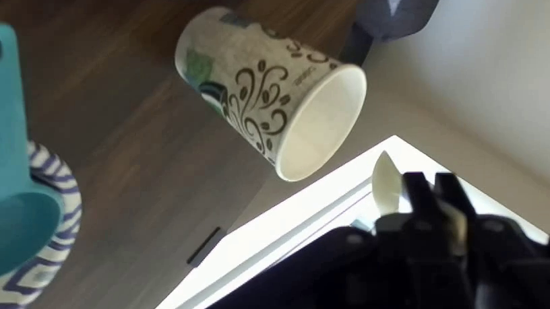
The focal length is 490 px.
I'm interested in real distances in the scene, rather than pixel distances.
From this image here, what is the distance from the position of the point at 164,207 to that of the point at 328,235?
0.349m

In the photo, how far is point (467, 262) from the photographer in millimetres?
115

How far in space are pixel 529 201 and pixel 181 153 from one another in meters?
1.314

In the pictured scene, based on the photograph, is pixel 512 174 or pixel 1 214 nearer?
pixel 1 214

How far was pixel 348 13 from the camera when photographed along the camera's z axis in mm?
488

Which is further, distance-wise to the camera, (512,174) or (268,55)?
(512,174)

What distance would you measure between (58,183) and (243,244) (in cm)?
86.6

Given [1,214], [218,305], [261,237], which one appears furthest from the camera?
[261,237]

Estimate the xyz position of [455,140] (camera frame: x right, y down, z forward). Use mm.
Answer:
(599, -47, 1579)

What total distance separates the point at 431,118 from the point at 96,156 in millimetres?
1458

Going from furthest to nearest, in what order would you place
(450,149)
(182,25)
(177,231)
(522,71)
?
1. (450,149)
2. (522,71)
3. (177,231)
4. (182,25)

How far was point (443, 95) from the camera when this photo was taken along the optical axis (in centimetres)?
162.5

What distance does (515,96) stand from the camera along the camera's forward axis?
4.790 ft

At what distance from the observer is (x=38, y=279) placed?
32.4 cm

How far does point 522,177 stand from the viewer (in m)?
1.492

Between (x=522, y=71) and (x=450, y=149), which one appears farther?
(x=450, y=149)

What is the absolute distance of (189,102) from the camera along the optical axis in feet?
1.288

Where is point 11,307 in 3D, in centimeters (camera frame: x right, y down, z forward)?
(-15.6, 9.2, 32.0)

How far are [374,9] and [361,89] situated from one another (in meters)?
1.107

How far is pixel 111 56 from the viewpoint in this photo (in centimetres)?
31.3

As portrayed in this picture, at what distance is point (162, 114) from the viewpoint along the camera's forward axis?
0.377 metres

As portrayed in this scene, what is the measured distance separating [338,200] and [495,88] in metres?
0.641

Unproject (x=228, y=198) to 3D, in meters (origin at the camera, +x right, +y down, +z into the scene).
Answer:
(-0.047, 0.046, 0.527)
